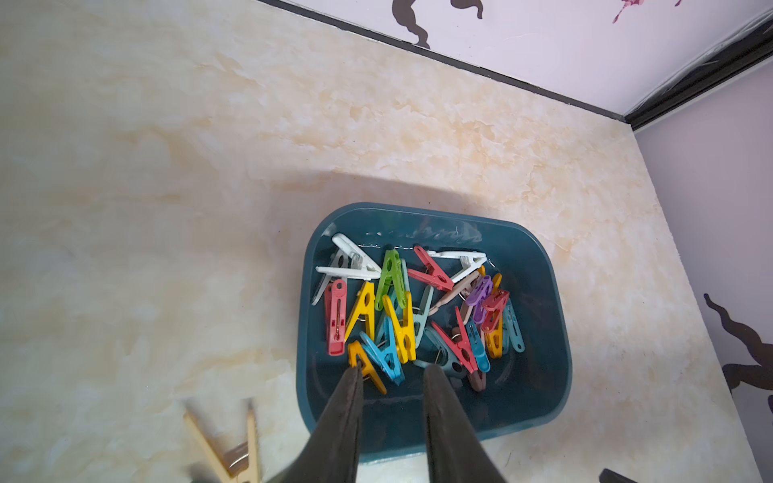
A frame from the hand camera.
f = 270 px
Whether the yellow clothespin at (355, 347) is to the gripper's right. (Y/N)
Answer:
N
Quick one: depth of the yellow clothespin at (355, 347)? Report lengths in cm.
Answer:
About 23.2 cm
My fingers vs the green clothespin at (393, 265): how far apart, left to right? Report lengths in cm.
Answer:
Right 0.5 cm
